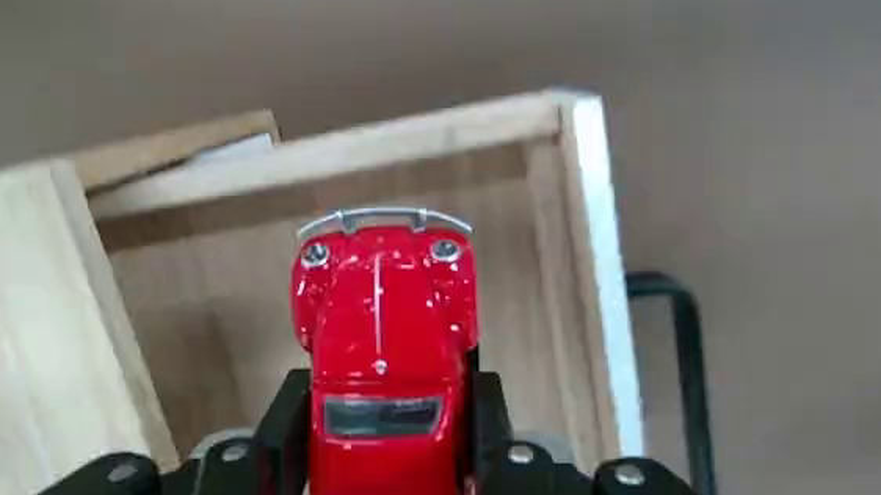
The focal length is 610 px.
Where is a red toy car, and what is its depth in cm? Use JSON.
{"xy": [386, 325], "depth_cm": 13.4}
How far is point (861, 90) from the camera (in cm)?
35.1
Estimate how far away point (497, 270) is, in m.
0.26
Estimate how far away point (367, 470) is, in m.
0.12
